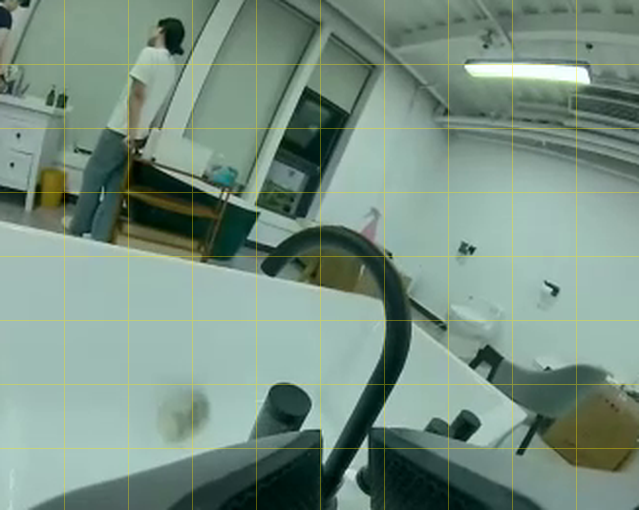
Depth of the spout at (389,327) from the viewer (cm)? 25
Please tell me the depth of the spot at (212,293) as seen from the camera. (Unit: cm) 84
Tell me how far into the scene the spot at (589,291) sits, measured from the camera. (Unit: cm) 221
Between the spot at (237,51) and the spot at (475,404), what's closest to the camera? spot at (475,404)
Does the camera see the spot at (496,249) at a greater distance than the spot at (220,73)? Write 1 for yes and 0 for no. 1
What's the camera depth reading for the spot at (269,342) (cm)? 96
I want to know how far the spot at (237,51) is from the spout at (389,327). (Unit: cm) 323
